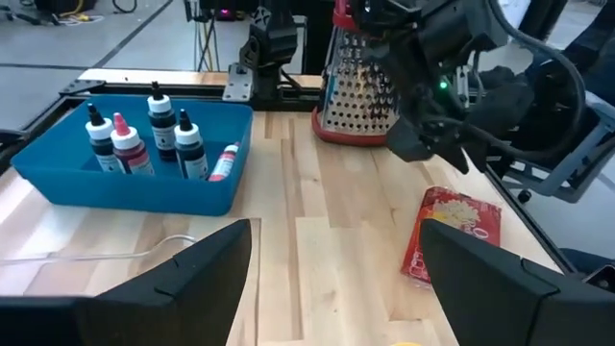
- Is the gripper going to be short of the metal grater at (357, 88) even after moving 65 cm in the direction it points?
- no
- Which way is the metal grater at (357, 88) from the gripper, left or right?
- right
